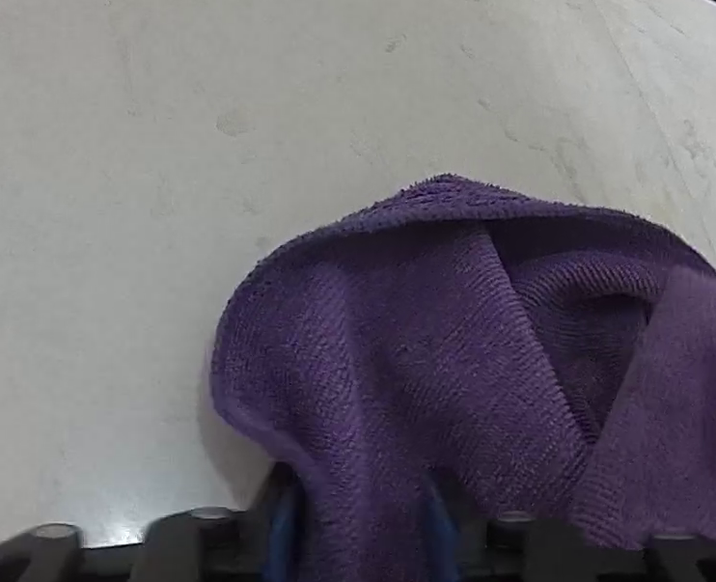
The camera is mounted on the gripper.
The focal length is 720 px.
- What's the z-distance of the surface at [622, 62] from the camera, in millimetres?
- I'd estimate 324 millimetres.
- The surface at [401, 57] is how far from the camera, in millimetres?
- Depth: 256 millimetres.
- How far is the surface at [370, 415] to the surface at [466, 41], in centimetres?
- I'd say 19.1 centimetres.
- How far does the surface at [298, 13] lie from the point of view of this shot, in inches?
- Estimated at 9.8 inches.
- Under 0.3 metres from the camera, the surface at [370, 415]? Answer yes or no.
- Yes
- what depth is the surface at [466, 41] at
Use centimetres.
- Maybe 27.8 centimetres.
